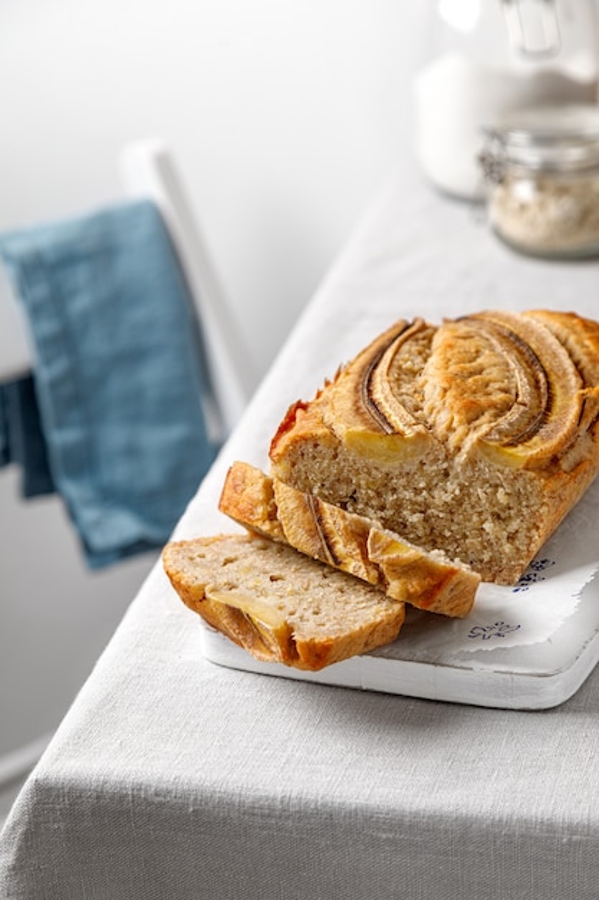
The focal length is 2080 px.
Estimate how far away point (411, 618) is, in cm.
84.3
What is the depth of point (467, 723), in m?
0.816
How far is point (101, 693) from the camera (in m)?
0.859
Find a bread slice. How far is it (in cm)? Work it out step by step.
Position in the image: (346, 542)
Edge pixels: (226, 485), (473, 603)
Size in the image = √((473 − 226)² + (603 − 485)²) = 274 px
True size ≈ 11.0 cm
Distance from the camera = focal length × true size / size in the image = 2080 × 11.0 / 274 = 83.5 cm
